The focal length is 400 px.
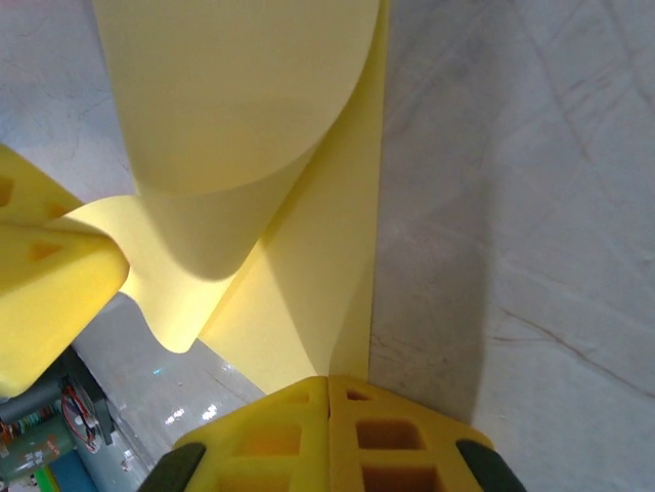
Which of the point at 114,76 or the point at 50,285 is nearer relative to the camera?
the point at 50,285

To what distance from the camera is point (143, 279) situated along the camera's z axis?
0.382ft

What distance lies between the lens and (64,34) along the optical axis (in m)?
0.14

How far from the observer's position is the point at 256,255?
96 millimetres

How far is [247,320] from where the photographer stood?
11.1 centimetres

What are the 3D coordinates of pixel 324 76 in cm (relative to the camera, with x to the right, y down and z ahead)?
(0.0, -2.7, 6.4)

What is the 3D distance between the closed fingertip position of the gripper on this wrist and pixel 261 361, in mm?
28

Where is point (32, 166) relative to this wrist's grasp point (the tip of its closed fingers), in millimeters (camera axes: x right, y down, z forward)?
(-71, -54, 2)

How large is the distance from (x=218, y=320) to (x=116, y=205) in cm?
4.7

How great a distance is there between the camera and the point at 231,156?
88mm

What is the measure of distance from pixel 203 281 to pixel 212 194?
0.095ft

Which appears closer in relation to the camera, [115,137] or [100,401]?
[115,137]

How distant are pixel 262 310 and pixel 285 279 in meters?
0.02

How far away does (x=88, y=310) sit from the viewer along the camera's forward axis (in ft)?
0.31

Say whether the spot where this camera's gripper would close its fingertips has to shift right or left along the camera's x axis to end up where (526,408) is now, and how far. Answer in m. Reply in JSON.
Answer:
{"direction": "right", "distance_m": 0.029}

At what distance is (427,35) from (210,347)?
0.12 metres

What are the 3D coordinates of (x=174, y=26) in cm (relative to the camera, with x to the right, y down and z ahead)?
(-3.3, -4.9, 8.8)

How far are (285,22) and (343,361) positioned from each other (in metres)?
0.07

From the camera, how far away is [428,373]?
0.236 feet

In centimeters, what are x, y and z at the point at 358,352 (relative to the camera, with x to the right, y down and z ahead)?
(0.7, 2.2, 8.3)

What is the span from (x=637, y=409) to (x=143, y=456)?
339 millimetres

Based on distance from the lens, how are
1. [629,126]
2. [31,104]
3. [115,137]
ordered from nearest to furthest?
[629,126] → [115,137] → [31,104]

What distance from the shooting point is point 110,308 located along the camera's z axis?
0.22 metres

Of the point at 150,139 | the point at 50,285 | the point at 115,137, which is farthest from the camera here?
the point at 115,137

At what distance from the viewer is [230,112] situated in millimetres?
84

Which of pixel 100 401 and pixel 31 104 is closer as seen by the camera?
pixel 31 104

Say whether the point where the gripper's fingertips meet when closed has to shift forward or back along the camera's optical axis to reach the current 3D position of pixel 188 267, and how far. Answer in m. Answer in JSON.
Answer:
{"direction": "forward", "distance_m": 0.019}
